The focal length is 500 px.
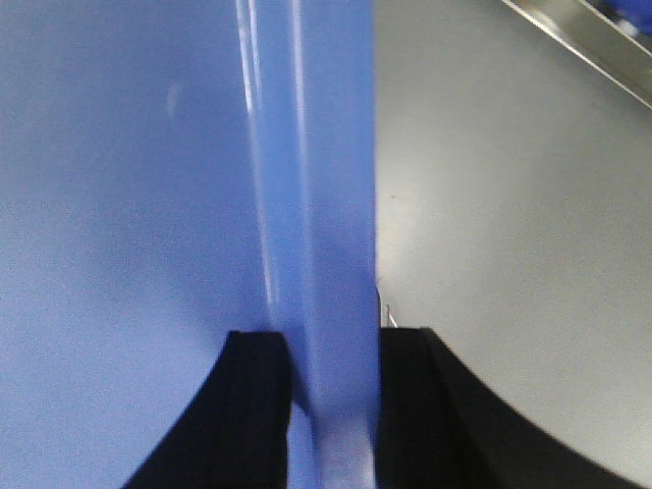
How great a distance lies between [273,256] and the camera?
0.124m

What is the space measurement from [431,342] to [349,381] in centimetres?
1.7

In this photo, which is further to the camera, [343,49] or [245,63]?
[245,63]

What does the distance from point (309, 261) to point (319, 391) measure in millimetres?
25

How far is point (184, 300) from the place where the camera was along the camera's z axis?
12.6 centimetres

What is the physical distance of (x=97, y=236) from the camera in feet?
0.399

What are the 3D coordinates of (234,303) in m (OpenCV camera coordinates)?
(-0.023, 0.019, 0.129)

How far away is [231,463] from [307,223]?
4.1cm

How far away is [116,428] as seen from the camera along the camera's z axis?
13.7 centimetres

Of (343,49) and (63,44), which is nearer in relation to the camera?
(343,49)

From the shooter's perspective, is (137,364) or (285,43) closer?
(285,43)

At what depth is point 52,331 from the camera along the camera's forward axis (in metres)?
0.127

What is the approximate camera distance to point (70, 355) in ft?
0.421

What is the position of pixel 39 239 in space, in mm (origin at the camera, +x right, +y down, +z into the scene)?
(-69, 3, 122)

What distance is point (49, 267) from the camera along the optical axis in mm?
124

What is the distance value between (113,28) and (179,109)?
0.076 feet

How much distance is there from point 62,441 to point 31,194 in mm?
67

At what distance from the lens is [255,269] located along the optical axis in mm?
127

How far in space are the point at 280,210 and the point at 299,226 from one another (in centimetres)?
1.9

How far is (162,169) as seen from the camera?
0.390 feet

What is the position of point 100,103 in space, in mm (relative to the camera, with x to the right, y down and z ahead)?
(-53, -29, 119)
